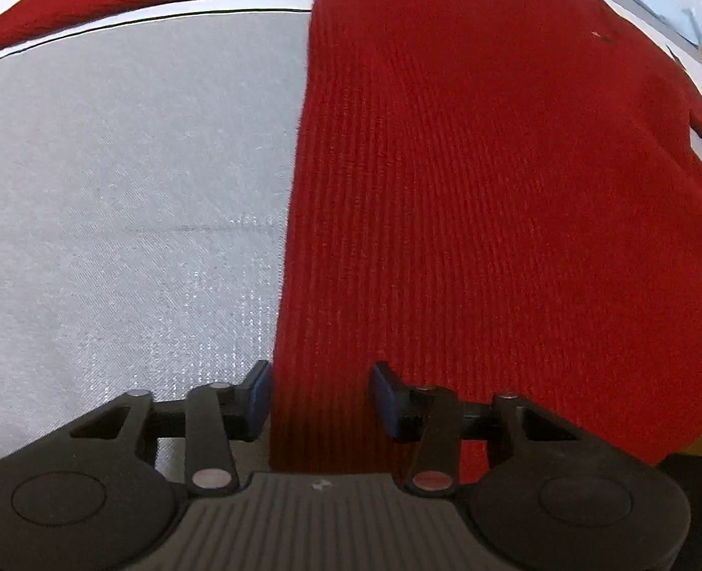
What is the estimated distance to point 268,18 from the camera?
0.242 m

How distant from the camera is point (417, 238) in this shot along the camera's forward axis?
0.186 metres

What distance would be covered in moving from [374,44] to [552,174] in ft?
0.511

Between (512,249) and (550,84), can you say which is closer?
(512,249)

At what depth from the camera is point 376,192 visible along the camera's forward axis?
19.7 centimetres

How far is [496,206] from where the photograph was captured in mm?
201

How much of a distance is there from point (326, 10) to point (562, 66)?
0.745 feet

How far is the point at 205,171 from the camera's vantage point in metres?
0.195

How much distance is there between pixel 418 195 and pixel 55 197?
220 mm

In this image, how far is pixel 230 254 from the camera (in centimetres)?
18.5

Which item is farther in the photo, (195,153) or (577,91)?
(577,91)

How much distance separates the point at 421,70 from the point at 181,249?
0.663 ft

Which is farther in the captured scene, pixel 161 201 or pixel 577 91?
pixel 577 91

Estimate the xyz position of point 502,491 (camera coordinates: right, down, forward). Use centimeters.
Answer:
(2.8, 3.7, 5.7)

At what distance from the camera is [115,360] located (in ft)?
0.524

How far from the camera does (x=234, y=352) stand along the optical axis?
171 mm

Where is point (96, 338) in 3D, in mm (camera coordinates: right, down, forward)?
(-130, 28, 160)

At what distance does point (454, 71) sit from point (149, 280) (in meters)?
0.250

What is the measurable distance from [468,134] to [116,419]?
0.239 metres

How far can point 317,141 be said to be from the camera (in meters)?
0.205

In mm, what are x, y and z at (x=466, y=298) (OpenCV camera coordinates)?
(57, 6, 179)
